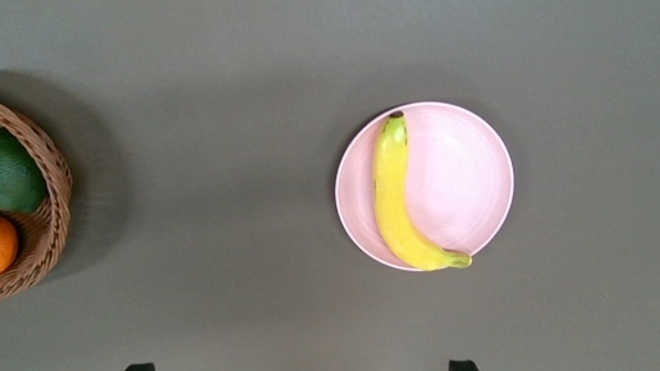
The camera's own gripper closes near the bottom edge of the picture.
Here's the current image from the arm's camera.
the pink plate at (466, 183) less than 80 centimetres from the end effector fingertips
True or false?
true
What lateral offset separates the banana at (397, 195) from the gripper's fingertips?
8.2 centimetres right
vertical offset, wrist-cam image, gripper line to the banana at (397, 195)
1.0 centimetres up
